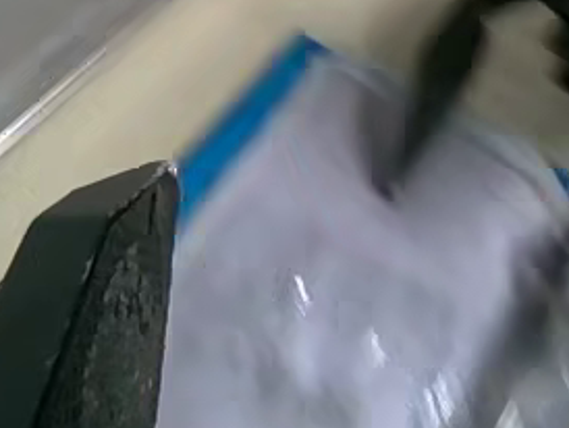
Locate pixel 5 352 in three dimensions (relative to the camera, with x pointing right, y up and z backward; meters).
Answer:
(-0.021, -0.010, -0.063)

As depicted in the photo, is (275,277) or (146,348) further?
(275,277)

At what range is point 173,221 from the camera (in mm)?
98

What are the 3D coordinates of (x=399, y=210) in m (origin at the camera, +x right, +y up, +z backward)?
(0.028, 0.001, -0.201)

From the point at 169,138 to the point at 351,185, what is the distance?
4.7 centimetres

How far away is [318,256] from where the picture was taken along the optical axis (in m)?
0.188

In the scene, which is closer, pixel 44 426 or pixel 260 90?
pixel 44 426

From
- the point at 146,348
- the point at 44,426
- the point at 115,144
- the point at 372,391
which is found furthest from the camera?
the point at 115,144

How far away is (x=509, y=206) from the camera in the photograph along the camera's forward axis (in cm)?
20.7

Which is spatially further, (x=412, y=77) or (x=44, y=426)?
(x=412, y=77)

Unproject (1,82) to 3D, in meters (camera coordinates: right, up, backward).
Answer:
(-0.071, 0.033, -0.206)

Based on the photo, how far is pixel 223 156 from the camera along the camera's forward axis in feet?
0.666

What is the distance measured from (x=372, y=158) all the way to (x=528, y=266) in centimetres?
4.6

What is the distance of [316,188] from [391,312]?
0.121 ft

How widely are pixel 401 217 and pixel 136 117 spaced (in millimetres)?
71

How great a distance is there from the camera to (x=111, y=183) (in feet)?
0.283

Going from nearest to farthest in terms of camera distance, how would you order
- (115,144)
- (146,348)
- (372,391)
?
(146,348)
(372,391)
(115,144)

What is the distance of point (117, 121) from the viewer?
0.206 m

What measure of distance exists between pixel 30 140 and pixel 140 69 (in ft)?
0.123

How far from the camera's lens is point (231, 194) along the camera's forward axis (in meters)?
0.196

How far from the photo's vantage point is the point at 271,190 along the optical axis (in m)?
0.199

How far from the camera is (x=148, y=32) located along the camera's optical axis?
9.03 inches

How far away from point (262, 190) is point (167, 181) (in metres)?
0.105
